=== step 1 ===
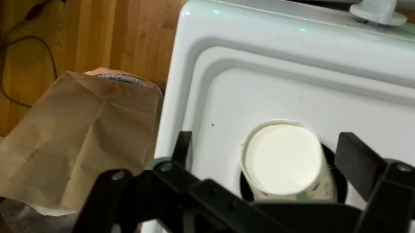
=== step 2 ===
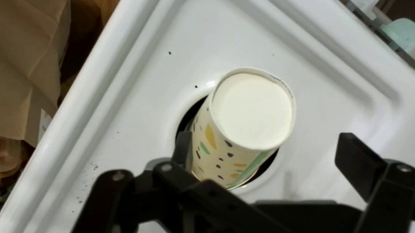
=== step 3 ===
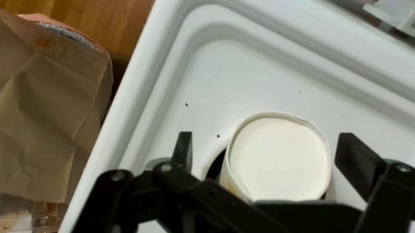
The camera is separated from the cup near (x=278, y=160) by 152 millimetres.
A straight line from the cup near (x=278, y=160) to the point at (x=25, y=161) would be 291 millimetres long.
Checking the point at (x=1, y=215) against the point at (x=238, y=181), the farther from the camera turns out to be the point at (x=1, y=215).
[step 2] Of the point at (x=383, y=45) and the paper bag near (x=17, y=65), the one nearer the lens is the point at (x=383, y=45).
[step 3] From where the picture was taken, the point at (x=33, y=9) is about 1069 millimetres away.
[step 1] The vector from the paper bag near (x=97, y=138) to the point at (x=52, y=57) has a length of 1083 millimetres.
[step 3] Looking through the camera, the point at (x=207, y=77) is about 202 millimetres away.
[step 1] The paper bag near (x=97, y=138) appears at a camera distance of 448 millimetres.
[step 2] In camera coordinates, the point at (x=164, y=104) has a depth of 227 millimetres.
